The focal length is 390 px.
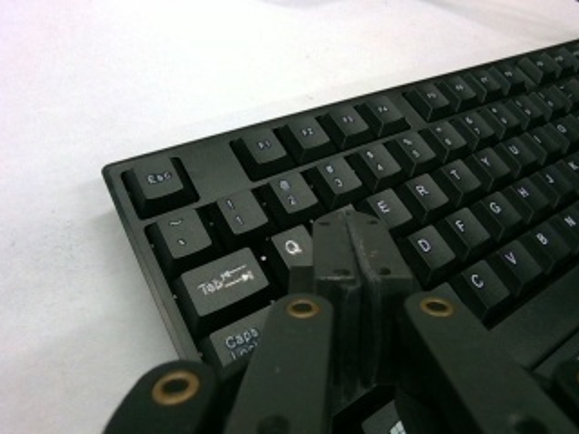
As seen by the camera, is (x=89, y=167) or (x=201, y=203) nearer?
(x=201, y=203)

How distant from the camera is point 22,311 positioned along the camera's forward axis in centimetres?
12.0

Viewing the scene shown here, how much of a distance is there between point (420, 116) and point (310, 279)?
4.66 inches

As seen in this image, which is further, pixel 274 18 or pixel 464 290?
pixel 274 18

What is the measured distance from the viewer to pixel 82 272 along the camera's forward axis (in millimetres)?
130

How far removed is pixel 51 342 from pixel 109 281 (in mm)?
23

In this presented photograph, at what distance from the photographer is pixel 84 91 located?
173mm

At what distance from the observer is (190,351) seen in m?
0.105

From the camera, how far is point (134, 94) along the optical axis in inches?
6.94

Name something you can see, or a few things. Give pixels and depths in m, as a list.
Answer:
- keyboard [471, 163]: 0.159 m

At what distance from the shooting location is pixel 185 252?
11.6 centimetres

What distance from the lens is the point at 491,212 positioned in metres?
0.143

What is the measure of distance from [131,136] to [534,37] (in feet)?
0.922

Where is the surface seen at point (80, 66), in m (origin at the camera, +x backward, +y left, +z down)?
(-0.180, 0.093, -0.068)

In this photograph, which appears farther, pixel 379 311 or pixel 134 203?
pixel 134 203

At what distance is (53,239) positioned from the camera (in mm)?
134

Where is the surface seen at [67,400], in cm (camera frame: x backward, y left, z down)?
(-11.0, 6.0, 5.0)

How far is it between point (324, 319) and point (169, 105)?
14.1 centimetres
